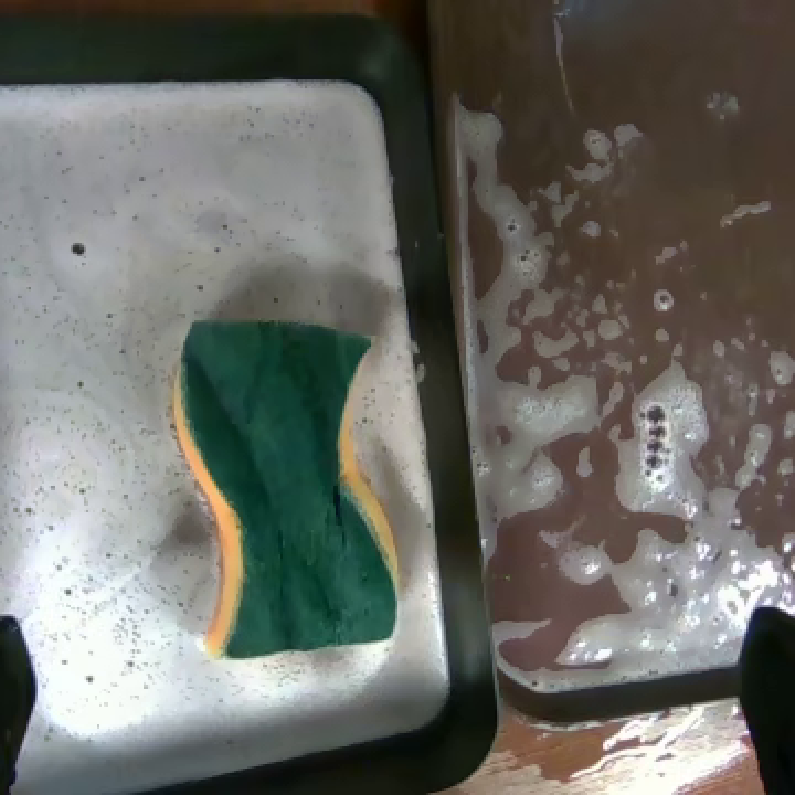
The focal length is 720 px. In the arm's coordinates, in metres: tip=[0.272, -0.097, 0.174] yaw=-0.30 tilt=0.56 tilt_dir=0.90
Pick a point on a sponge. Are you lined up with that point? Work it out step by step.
Sponge: at (308, 597)
Going straight down, the gripper lands at: (290, 523)
Gap right in the picture ≈ 0.007 m
Gap up in the picture ≈ -0.026 m
Picture right, in the arm's axes = (cos(yaw), sin(yaw)) = (cos(-0.30), sin(-0.30)) = (0.955, -0.296)
Picture up, in the arm's axes = (-sin(yaw), cos(yaw)) = (0.296, 0.955)
Move = gap right * picture right + gap up * picture up = 0.007 * (0.955, -0.296) + (-0.026) * (0.296, 0.955) = (-0.001, -0.027) m
Target = tip + move = (0.272, -0.097) + (-0.001, -0.027) = (0.271, -0.124) m
Length of the move = sqrt((-0.001)^2 + (-0.027)^2) = 0.027 m
Lined up (within 0.02 m)? 0.027 >= 0.02, so no
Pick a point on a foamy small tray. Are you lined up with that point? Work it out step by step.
Foamy small tray: at (115, 177)
Going straight down, the gripper lands at: (290, 523)
Gap right in the picture ≈ -0.065 m
Gap up in the picture ≈ 0.125 m
Picture right, in the arm's axes = (cos(yaw), sin(yaw)) = (cos(-0.30), sin(-0.30)) = (0.955, -0.296)
Picture up, in the arm's axes = (-sin(yaw), cos(yaw)) = (0.296, 0.955)
Move = gap right * picture right + gap up * picture up = -0.065 * (0.955, -0.296) + 0.125 * (0.296, 0.955) = (-0.025, 0.139) m
Target = tip + move = (0.272, -0.097) + (-0.025, 0.139) = (0.247, 0.042) m
Length of the move = sqrt((-0.025)^2 + 0.139^2) = 0.141 m
Lined up (within 0.02 m)? 0.141 >= 0.02, so no
